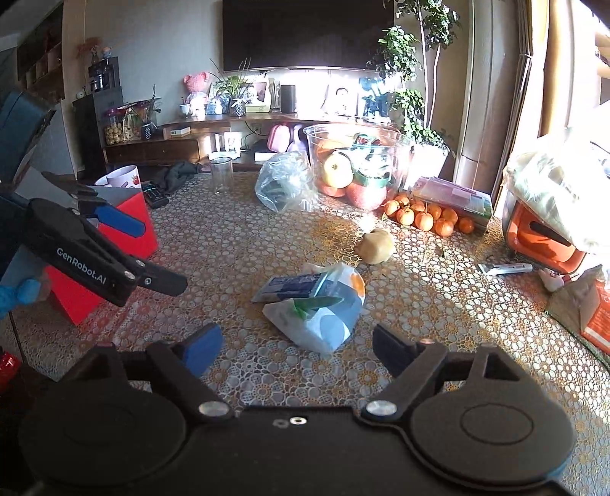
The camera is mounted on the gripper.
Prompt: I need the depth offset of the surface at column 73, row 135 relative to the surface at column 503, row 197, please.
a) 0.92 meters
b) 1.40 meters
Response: a) 0.92 meters

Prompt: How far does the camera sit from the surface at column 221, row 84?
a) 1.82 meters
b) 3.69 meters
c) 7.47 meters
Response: a) 1.82 meters

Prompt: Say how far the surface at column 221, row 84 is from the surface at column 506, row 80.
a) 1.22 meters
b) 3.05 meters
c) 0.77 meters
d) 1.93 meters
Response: d) 1.93 meters

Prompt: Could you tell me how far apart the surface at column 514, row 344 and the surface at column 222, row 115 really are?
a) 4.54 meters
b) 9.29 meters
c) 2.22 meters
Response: c) 2.22 meters

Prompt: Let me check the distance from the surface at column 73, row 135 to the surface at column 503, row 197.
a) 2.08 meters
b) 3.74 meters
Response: b) 3.74 meters

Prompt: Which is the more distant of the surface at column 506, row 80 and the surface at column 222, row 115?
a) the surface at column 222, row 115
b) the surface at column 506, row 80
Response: a) the surface at column 222, row 115

